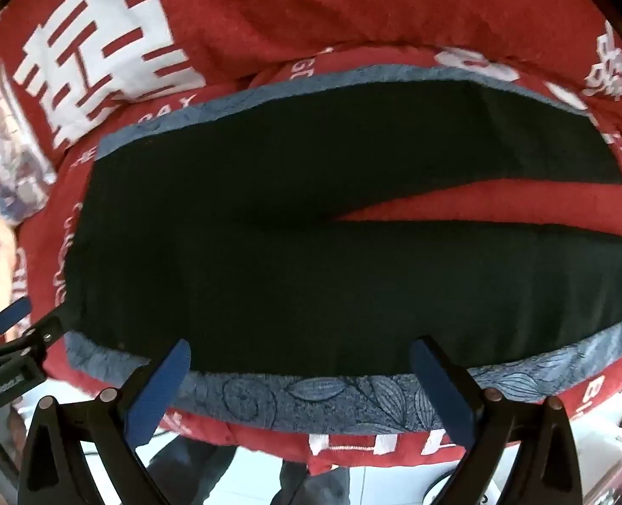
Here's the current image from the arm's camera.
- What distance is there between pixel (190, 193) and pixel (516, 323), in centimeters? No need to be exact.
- Roughly 31 cm.
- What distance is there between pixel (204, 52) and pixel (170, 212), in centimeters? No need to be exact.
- Roughly 21 cm.
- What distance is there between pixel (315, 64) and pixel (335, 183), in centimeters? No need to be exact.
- Roughly 19 cm.
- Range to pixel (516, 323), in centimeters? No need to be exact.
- Roughly 15 cm.
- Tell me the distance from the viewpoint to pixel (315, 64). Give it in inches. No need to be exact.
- Roughly 10 in.
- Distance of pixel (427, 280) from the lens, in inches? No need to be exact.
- Roughly 7 in.
